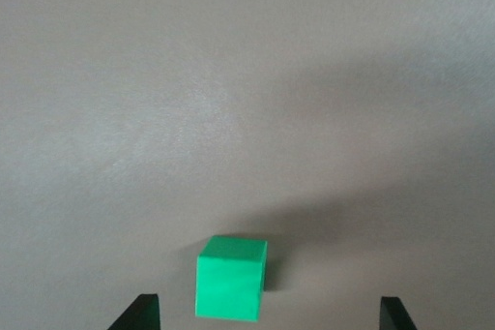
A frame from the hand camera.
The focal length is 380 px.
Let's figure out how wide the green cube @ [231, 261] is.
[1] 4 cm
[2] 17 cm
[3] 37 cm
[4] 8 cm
1
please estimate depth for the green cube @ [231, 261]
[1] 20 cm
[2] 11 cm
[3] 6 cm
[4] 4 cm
1
